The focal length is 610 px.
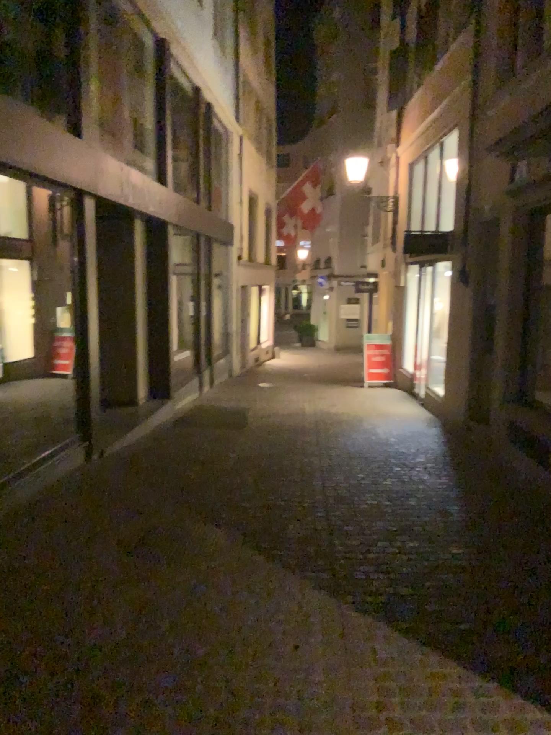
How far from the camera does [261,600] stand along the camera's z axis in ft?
11.0

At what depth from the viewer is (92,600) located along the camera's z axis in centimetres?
327

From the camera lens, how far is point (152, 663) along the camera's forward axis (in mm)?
2713

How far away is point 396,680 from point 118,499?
2.86 metres

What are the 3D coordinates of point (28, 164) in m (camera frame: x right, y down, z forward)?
(-1.85, -1.48, 4.63)

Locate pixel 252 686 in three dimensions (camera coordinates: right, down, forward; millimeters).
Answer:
(-91, 1368, 2572)

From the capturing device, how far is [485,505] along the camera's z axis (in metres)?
4.86

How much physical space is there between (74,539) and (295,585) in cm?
154

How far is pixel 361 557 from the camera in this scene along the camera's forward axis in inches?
156

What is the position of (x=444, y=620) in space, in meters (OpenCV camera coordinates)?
(0.87, 1.33, 3.15)

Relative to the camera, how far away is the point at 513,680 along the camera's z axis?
2641 mm

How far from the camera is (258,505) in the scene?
4.96m

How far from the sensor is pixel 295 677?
8.67ft

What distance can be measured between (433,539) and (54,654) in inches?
100

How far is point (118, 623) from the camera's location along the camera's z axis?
9.98ft
